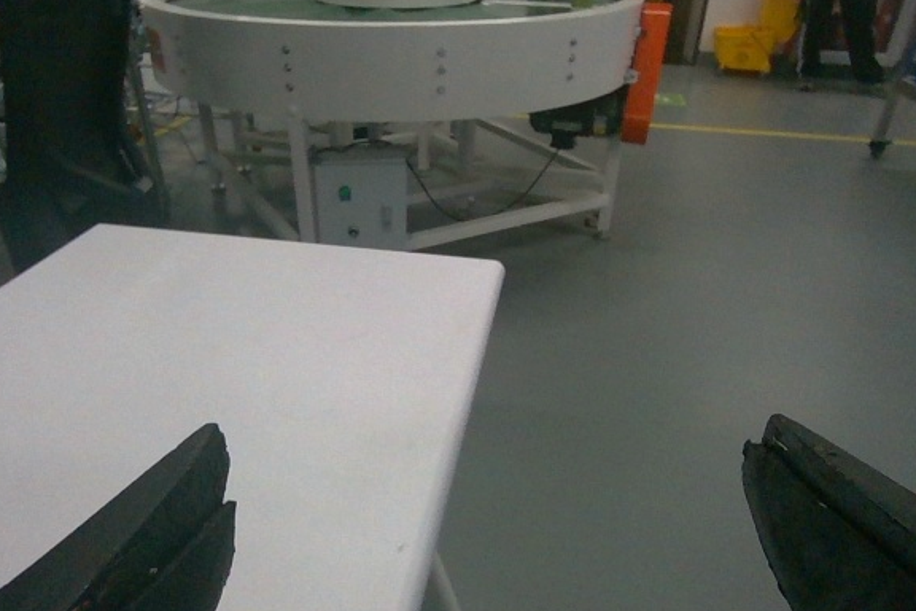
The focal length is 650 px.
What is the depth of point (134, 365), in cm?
54.2
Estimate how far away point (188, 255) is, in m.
0.711
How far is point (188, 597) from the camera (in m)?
0.087
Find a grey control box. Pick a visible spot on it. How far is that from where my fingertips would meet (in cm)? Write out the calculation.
Where the fingertips would meet: at (494, 434), depth ≈ 10.0 cm
Grey control box: at (358, 180), depth ≈ 177.7 cm
Ahead = object depth - fingertip depth = 177.7 - 10.0 = 167.7 cm
Right of the fingertips ≈ -22.9 cm
Down from the fingertips ≈ -32.0 cm
Total distance = √(ahead² + right² + down²) = √(167.7² + (-22.9)² + (-32.0)²) = 172.3 cm
